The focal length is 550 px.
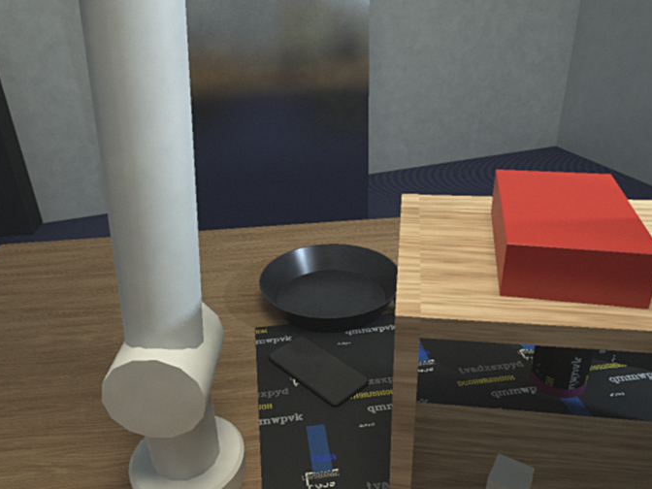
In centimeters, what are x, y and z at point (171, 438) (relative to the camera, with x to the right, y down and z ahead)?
(-15.6, 19.5, 54.7)

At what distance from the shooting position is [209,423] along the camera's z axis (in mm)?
572

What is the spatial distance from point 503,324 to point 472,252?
9.7 cm

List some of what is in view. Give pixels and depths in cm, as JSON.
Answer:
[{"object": "box", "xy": [571, 240], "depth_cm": 37.4}, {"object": "pan", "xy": [330, 286], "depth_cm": 96.7}, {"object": "phone", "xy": [318, 371], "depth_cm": 76.3}]

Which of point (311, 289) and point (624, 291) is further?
point (311, 289)

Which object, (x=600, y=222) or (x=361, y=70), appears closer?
(x=600, y=222)

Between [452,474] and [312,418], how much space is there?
186 millimetres

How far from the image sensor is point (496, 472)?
0.553 meters

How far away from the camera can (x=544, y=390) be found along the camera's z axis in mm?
724

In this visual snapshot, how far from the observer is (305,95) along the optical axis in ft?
6.131

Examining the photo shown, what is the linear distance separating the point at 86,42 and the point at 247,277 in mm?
661

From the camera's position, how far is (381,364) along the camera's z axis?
2.574 ft

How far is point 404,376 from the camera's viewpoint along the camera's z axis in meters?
0.399

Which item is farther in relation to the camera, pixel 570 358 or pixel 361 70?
pixel 361 70

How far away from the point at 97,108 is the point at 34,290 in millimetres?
718

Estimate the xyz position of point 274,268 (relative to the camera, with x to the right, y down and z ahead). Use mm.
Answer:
(-92, 42, 967)

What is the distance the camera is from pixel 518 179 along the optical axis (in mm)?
477

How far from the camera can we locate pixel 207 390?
51.1cm
